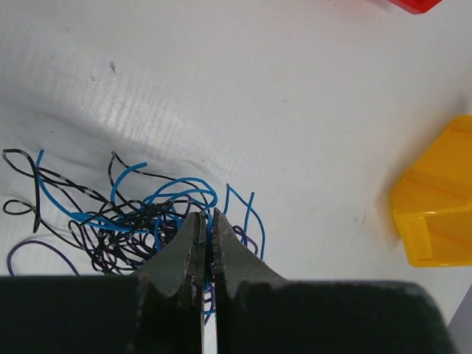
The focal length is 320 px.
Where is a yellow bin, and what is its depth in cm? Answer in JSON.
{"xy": [456, 197], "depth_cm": 32.8}
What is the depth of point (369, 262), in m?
0.41
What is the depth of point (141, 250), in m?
0.21
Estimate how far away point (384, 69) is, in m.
0.30
